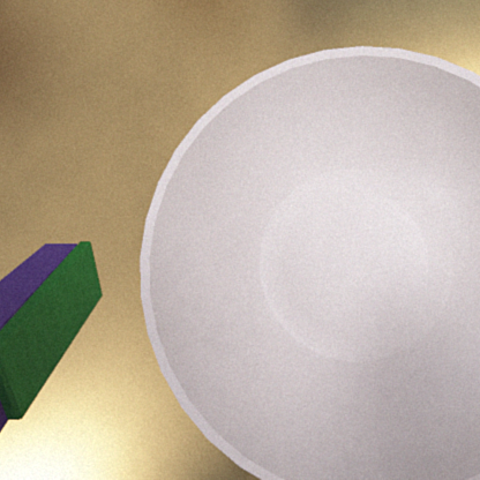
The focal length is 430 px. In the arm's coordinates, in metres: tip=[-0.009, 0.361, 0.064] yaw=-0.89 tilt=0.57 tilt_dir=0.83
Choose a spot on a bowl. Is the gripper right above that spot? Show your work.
Bowl: at (369, 272)
Where the gripper would land: (335, 265)
Error right in the picture ≈ 0.012 m
Error up in the picture ≈ -0.002 m
Picture right, in the arm's axes = (cos(yaw), sin(yaw)) = (cos(-0.89), sin(-0.89)) = (0.629, -0.777)
Picture up, in the arm's axes = (-sin(yaw), cos(yaw)) = (0.777, 0.629)
Move = error right × picture right + error up × picture up = 0.012 × (0.629, -0.777) + (-0.002) × (0.777, 0.629) = (0.006, -0.011) m
New position = tip + move = (-0.009, 0.361) + (0.006, -0.011) = (-0.003, 0.350) m
Length of the move = √(0.006² + (-0.011)²) = 0.013 m
Lined up (within 0.02 m)? 0.013 < 0.02, so yes
